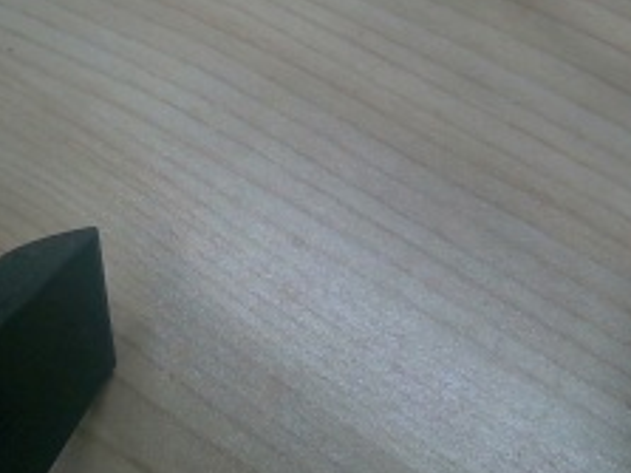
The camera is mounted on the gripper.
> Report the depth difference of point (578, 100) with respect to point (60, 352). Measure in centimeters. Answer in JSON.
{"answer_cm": 4.3}
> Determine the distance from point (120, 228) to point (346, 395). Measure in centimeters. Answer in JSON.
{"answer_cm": 5.0}
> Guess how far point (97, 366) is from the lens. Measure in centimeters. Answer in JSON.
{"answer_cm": 8.4}
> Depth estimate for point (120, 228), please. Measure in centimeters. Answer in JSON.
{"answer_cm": 11.2}
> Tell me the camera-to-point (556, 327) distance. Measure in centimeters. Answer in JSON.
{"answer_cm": 9.9}
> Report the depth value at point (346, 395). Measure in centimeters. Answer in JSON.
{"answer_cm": 9.7}
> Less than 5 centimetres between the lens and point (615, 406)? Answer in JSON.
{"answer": false}
